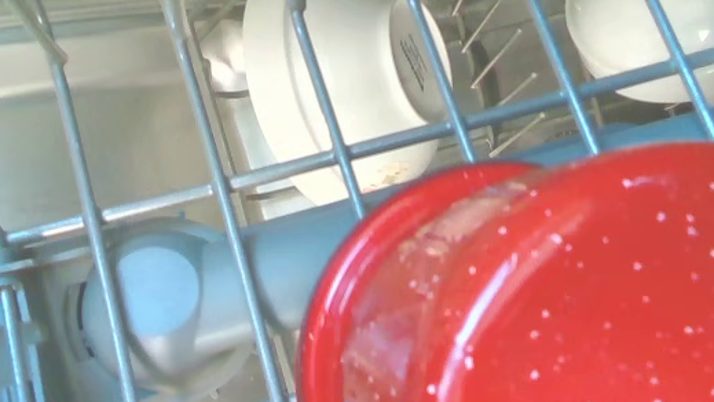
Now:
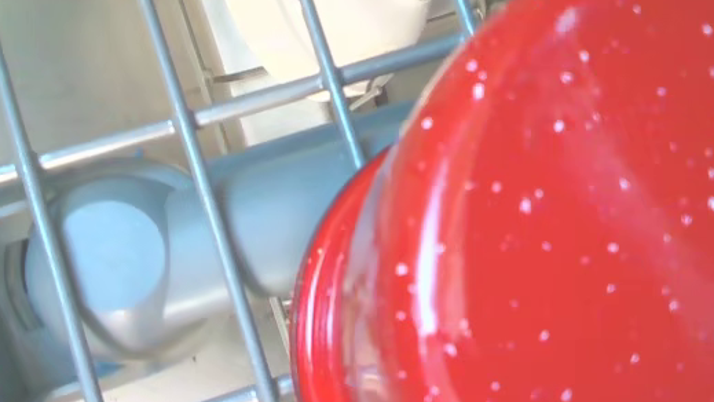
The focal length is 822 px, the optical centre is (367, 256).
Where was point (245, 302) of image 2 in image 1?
[265, 332]
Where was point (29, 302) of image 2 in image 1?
[82, 335]
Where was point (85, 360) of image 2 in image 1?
[128, 373]
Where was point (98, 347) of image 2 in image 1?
[138, 370]
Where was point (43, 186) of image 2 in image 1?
[103, 235]
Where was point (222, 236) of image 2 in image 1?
[247, 275]
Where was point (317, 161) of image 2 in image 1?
[328, 221]
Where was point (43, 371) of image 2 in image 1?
[89, 394]
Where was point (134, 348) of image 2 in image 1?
[168, 372]
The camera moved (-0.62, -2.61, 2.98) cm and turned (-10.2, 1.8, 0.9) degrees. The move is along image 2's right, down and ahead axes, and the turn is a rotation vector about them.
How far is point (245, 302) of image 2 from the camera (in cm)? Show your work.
In image 1: (265, 332)
Lens distortion: small
Corrected for the turn = (265, 332) rotated by (10.2, -1.8, -0.9) degrees = (239, 187)
Parallax in y = 187 - 302 = -115 px
Pixels from centre = 187 - 256 = -69 px
Depth = (focal length * move down - pixels from centre * move ahead) / parallax = (822 * (-2.61) - (-69) * 2.98) / (-115) = (-2145.42 - (-205.62)) / (-115) = -1939.8 / (-115) = 16.9 cm
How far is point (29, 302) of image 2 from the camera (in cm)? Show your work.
In image 1: (82, 335)
Lens distortion: small
Corrected for the turn = (82, 335) rotated by (10.2, -1.8, -0.9) degrees = (53, 193)
Parallax in y = 193 - 302 = -109 px
Pixels from centre = 193 - 256 = -63 px
Depth = (focal length * move down - pixels from centre * move ahead) / parallax = (822 * (-2.61) - (-63) * 2.98) / (-109) = (-2145.42 - (-187.74)) / (-109) = -1957.68 / (-109) = 18.0 cm
